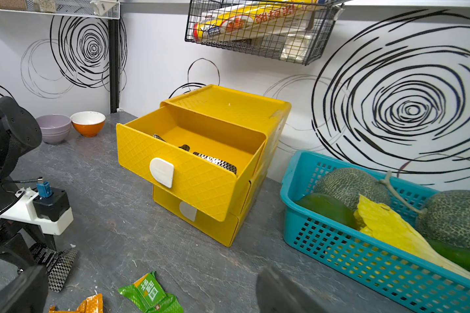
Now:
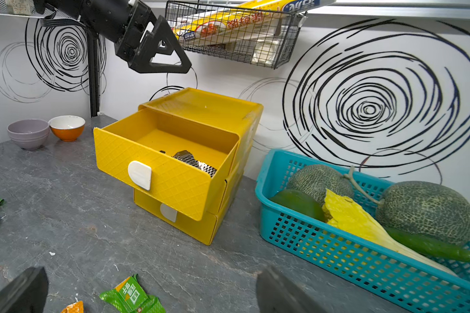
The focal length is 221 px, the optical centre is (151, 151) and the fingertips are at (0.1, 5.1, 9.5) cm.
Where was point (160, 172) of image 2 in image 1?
[183, 170]
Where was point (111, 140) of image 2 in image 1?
[133, 136]
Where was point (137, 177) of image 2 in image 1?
[159, 174]
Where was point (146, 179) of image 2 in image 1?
[168, 176]
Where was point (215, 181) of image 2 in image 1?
[240, 182]
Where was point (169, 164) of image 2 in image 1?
[192, 162]
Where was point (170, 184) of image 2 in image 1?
[193, 182]
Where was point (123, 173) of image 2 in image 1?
[144, 170]
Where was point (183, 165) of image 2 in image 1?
[207, 163]
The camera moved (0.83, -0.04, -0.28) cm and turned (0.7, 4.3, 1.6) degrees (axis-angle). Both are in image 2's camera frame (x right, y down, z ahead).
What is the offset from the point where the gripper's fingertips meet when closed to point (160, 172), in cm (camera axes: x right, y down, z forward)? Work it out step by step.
Same point in image 1: (183, 170)
Lens distortion: small
With the camera's turn undone = (183, 170) rotated by (-0.7, -4.3, -1.6) degrees = (167, 172)
Parallax in x = 167 - 160 = 7 px, too small to triangulate
Depth by eye ~ 28.2 cm
Right of the camera ~ 1.2 cm
Down from the camera ~ 2.5 cm
Offset = (right, down, depth) - fingertips = (1.2, 2.5, 28.2) - (0.1, 5.1, 9.5) = (1.1, -2.6, 18.7) cm
Between the fingers? no
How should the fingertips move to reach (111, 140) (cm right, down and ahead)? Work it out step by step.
Same point in image 1: (133, 136)
Lens distortion: small
With the camera's turn undone = (133, 136) rotated by (-0.7, -4.3, -1.6) degrees = (116, 139)
Parallax in x = 116 - 111 = 5 px, too small to triangulate
Depth by eye ~ 31.4 cm
Right of the camera = (x - centre x) * depth / focal length = (111 - 151) * 31.4 / 221 = -5.7 cm
Down from the camera = (y - centre y) * depth / focal length = (140 - 151) * 31.4 / 221 = -1.6 cm
Offset = (right, down, depth) - fingertips = (-5.7, -1.6, 31.4) - (0.1, 5.1, 9.5) = (-5.8, -6.7, 21.9) cm
Between the fingers? no
